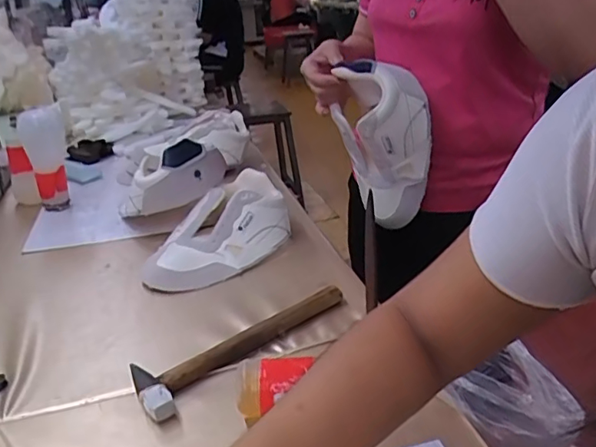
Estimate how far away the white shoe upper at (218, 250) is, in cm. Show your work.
Edges: (146, 287), (279, 191)
Physical size ≈ 23.7 cm
Size in the image = √((279 - 146)² + (287 - 191)²) = 164 px
Focal length ≈ 530 px
Distance = focal length · physical size / size in the image = 530 · 23.7 / 164 = 76.6 cm
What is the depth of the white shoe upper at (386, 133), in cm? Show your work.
Edges: (346, 63), (405, 226)
Physical size ≈ 25.2 cm
Size in the image = √((405 - 346)² + (226 - 63)²) = 173 px
Distance = focal length · physical size / size in the image = 530 · 25.2 / 173 = 77.2 cm
